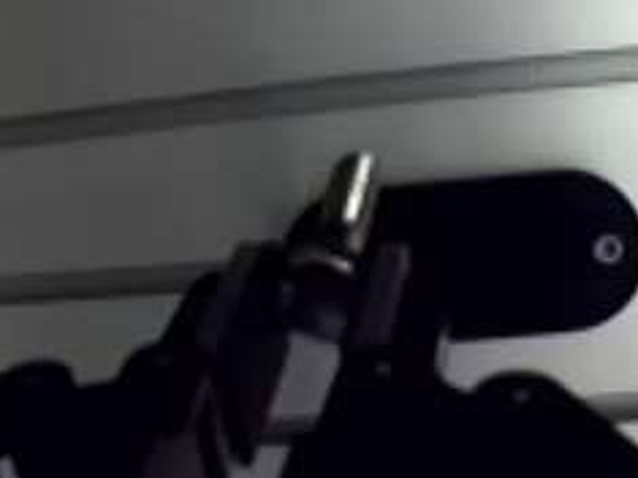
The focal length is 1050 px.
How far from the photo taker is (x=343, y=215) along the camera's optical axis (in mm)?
189

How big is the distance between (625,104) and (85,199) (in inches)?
6.50

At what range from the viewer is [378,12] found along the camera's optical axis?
29.1 cm

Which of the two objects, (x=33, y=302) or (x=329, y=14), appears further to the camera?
(x=33, y=302)

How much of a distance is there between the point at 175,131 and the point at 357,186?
124 mm

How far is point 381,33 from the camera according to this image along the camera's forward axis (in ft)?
0.956

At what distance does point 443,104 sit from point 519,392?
0.569 ft

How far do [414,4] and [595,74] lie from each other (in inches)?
2.19

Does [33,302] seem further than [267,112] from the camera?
Yes

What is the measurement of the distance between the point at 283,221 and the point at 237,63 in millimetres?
48

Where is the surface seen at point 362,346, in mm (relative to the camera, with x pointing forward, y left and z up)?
(142, -6, -15)

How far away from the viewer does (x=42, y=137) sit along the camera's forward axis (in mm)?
326

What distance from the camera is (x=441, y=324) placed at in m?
0.159

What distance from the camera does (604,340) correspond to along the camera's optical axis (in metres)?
0.292

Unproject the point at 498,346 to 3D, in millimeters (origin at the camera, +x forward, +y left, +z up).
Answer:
(299, -52, -31)

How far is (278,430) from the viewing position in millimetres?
317

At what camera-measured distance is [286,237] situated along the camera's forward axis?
29.9cm

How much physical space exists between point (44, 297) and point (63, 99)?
0.065m

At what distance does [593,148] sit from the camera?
0.284 metres

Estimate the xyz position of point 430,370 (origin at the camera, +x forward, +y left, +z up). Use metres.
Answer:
(0.140, -0.015, -0.018)

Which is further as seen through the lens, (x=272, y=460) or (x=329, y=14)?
(x=272, y=460)
